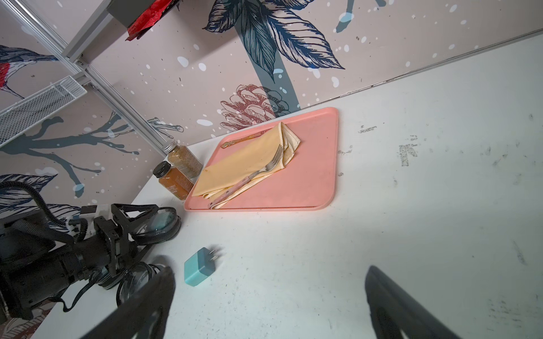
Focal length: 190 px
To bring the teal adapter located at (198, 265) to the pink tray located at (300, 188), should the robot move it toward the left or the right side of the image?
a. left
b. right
b
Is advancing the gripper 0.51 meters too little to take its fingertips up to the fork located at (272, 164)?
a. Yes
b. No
b
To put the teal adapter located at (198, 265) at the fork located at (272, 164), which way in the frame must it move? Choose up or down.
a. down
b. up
b
